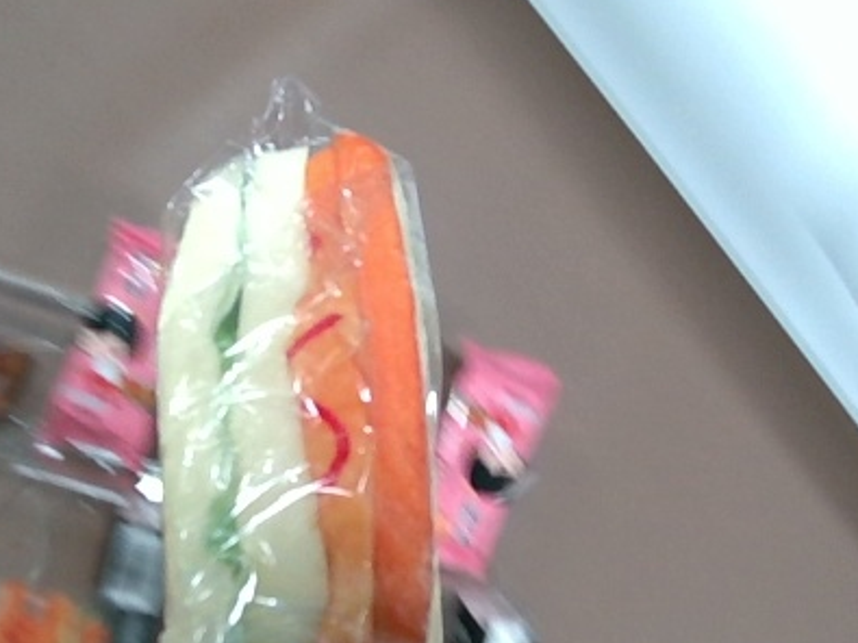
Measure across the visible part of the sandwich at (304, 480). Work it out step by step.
Real size: about 3.8 cm
Endpoints: (161, 480), (433, 480)
Size in the image = 433 - 161 = 272 px
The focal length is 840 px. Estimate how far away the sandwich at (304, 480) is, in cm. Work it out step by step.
Distance = focal length * real size / size in the image = 840 * 3.8 / 272 = 11.7 cm
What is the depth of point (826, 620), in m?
0.559
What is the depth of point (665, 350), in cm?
54.5
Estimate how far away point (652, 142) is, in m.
0.543
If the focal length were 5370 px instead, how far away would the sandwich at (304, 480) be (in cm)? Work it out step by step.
Distance = focal length * real size / size in the image = 5370 * 3.8 / 272 = 75.0 cm
